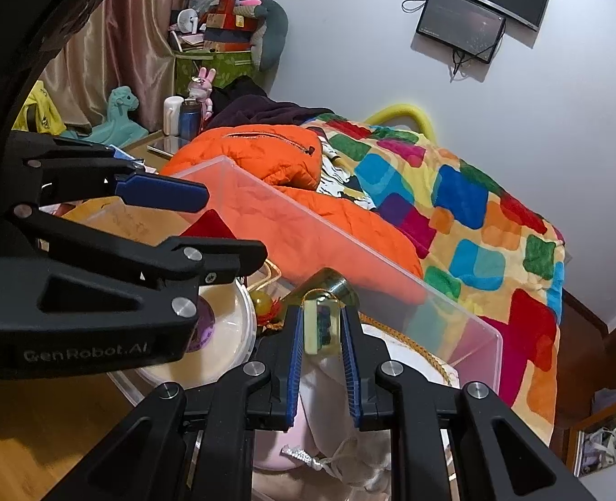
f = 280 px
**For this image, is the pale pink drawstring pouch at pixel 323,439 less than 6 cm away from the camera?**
no

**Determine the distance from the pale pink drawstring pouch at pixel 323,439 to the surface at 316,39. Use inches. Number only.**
71.2

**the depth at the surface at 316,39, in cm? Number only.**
132.3

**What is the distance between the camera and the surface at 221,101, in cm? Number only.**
93.5

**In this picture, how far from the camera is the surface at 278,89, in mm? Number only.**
1651

